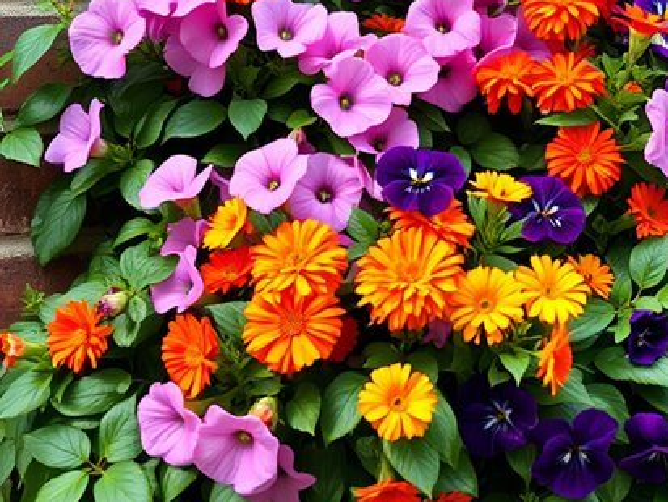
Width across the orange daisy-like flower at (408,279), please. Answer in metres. Approx. 0.064 metres
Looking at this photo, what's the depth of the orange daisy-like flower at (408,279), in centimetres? Approx. 136.7 centimetres
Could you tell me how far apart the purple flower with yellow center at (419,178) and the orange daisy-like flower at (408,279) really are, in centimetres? Approx. 8.0 centimetres
